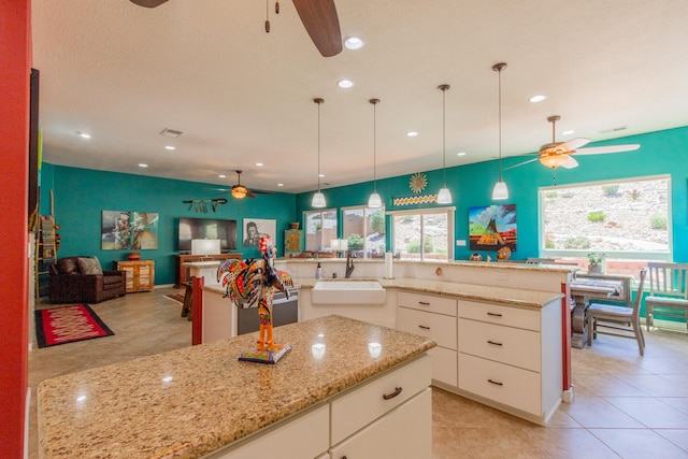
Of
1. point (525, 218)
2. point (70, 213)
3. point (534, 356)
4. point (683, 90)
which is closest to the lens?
point (534, 356)

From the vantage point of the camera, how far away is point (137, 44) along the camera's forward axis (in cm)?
237

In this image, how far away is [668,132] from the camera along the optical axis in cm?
439

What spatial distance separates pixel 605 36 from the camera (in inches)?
88.9

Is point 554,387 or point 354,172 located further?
point 354,172

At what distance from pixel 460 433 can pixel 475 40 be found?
2.84 metres

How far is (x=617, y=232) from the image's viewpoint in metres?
4.93

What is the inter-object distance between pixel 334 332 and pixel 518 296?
1691 millimetres

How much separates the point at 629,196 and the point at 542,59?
370cm

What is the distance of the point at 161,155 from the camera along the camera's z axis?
18.5ft

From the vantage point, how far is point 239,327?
260cm

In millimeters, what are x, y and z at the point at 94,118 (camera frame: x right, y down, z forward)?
(-3122, -1383, 3848)

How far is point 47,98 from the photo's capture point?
10.7 feet

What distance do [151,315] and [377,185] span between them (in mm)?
5777

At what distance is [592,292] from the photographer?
3.50 metres

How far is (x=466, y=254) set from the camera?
6.52 meters

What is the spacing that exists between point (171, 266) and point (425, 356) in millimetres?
8324

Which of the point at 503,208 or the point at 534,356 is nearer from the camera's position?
the point at 534,356

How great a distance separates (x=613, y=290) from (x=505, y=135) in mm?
2468

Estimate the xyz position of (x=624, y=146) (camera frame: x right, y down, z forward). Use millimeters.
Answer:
(3146, -930, 3461)

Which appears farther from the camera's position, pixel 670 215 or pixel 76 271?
pixel 76 271

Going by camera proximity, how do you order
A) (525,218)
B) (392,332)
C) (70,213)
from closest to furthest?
(392,332), (525,218), (70,213)

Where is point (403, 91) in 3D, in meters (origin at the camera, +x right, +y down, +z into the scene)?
(0.61, -1.41, 3.17)
